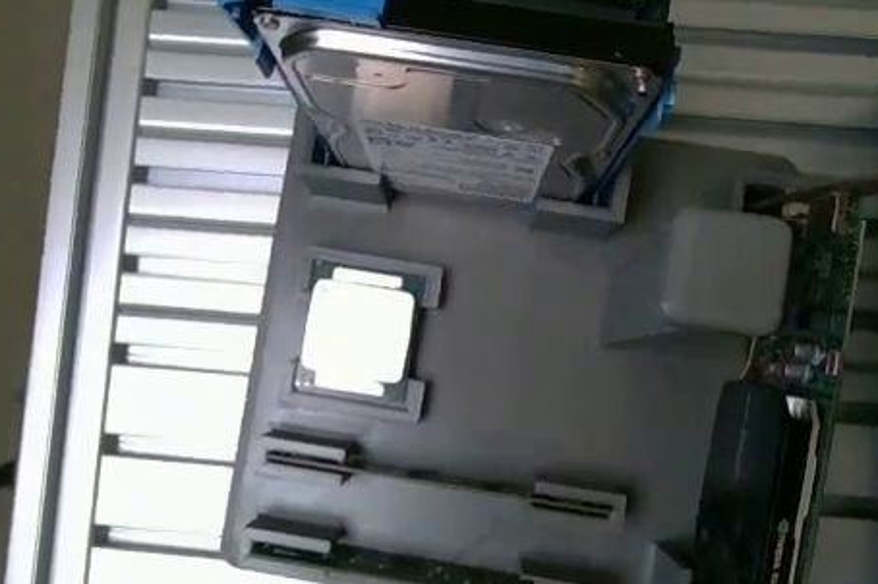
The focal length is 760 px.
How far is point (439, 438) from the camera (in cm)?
31.8
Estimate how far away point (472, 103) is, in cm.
20.3
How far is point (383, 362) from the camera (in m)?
0.308
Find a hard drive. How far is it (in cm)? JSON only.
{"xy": [455, 82], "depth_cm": 19.1}
